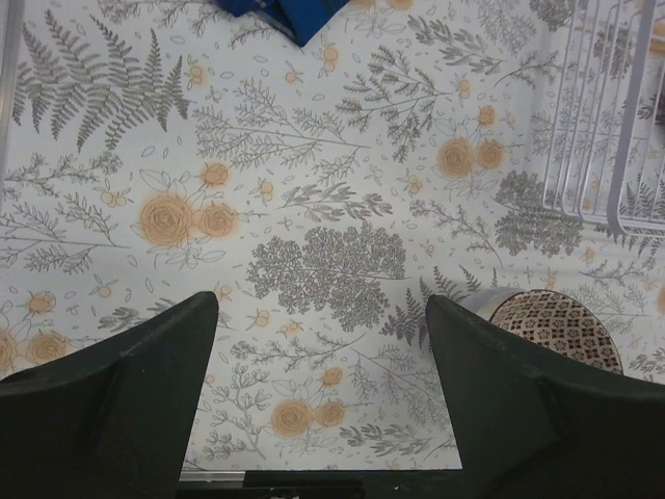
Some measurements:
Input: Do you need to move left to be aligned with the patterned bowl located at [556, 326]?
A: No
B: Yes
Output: A
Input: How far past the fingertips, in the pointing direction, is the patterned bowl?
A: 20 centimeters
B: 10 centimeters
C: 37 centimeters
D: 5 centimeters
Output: B
